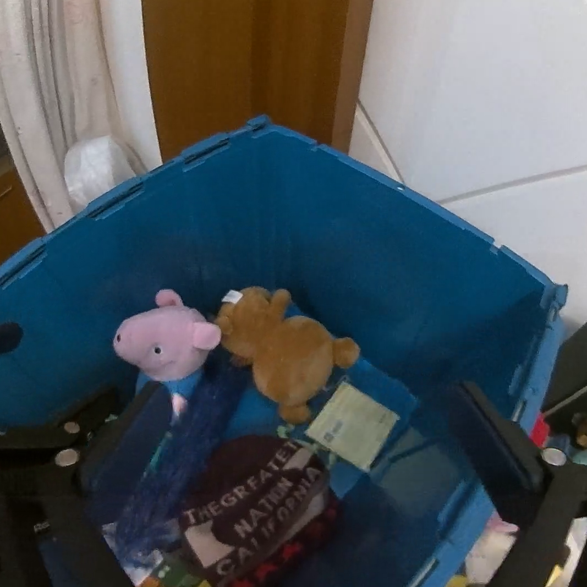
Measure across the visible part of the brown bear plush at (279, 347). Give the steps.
Real span ~ 17.4 cm
Opposite edges: (224, 303), (324, 384)
Apparent span = sqrt((324 - 224)**2 + (384 - 303)**2) = 129 px
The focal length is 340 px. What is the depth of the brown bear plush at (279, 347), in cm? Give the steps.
Depth = focal length * real span / apparent span = 340 * 17.4 / 129 = 45.9 cm
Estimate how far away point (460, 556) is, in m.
0.130
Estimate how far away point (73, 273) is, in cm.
28.1
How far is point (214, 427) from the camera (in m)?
0.368
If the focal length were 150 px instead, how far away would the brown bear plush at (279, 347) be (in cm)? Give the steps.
Depth = focal length * real span / apparent span = 150 * 17.4 / 129 = 20.2 cm
